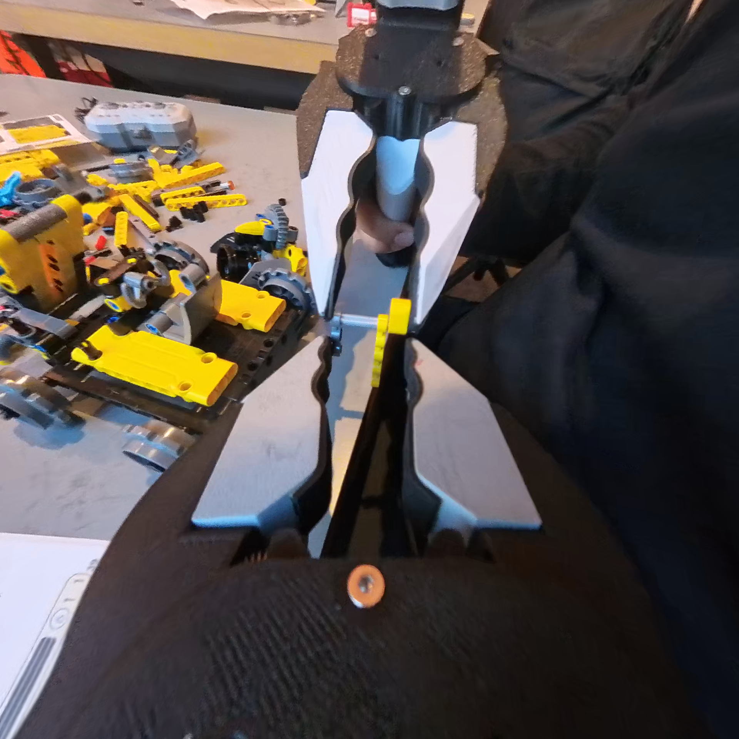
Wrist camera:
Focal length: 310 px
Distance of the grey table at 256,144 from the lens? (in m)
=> That's 0.398 metres.
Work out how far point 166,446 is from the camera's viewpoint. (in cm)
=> 12.1 centimetres, roughly.
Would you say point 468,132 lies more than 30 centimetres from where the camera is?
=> no
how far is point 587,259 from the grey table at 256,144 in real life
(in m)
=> Close to 0.418 metres.
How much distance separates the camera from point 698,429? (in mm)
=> It's roughly 104 millimetres from the lens.
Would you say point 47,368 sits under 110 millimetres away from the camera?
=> no
